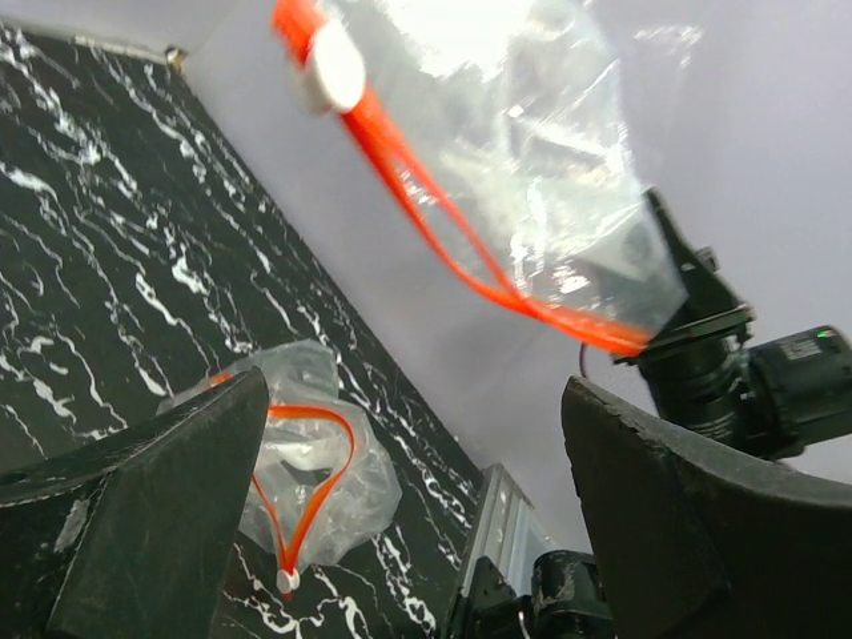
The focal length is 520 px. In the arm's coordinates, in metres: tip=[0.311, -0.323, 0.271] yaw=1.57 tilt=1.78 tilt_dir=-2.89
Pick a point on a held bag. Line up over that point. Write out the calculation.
Held bag: pixel (533, 172)
Where the gripper would land: below the picture
Gap right in the picture ≈ 0.006 m
Gap up in the picture ≈ 0.099 m
Picture right, in the arm's axes = (cos(yaw), sin(yaw)) = (cos(1.57), sin(1.57)) = (0.001, 1.000)
Picture up, in the arm's axes = (-sin(yaw), cos(yaw)) = (-1.000, 0.001)
Move = gap right × picture right + gap up × picture up = 0.006 × (0.001, 1.000) + 0.099 × (-1.000, 0.001) = (-0.099, 0.006) m
Target = tip + move = (0.311, -0.323) + (-0.099, 0.006) = (0.212, -0.317) m
Length of the move = √((-0.099)² + 0.006²) = 0.099 m
Already lined up (within 0.02 m)? 0.099 ≥ 0.02, so no
